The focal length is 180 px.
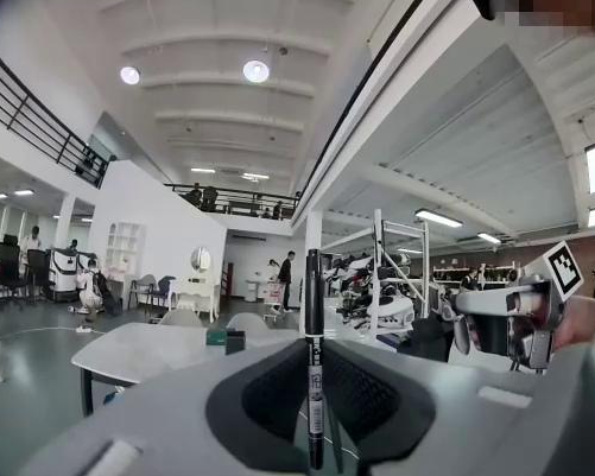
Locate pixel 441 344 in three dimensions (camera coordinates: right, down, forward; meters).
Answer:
(1.122, 0.832, 1.007)

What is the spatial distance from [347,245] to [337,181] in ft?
2.904

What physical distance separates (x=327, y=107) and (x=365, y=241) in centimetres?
388.6

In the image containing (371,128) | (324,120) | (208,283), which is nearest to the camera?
(371,128)

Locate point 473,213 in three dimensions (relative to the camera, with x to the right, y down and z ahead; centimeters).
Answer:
(341.1, -56.7, 258.1)

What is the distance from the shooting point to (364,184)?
2.866 metres

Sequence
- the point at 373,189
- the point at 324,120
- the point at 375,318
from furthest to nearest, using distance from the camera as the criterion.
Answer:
the point at 324,120 → the point at 373,189 → the point at 375,318

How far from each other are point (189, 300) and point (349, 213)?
4.121 m

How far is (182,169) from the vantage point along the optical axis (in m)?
8.007

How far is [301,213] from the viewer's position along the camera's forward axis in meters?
4.556

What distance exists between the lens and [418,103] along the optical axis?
99.5 cm

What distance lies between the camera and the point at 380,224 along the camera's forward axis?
4.566 feet

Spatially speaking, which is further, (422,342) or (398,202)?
(398,202)

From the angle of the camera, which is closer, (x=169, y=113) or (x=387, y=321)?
(x=387, y=321)

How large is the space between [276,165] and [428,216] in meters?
7.392

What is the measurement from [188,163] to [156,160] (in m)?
2.150

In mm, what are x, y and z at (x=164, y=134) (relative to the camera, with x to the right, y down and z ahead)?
(-5472, -4282, 6021)

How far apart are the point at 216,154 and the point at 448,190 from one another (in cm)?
869.8

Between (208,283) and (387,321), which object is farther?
(208,283)

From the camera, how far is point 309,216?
3.617 metres

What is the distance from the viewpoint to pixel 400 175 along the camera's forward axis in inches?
89.62

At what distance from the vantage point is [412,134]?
1591 mm

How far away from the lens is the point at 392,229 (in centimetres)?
143.4
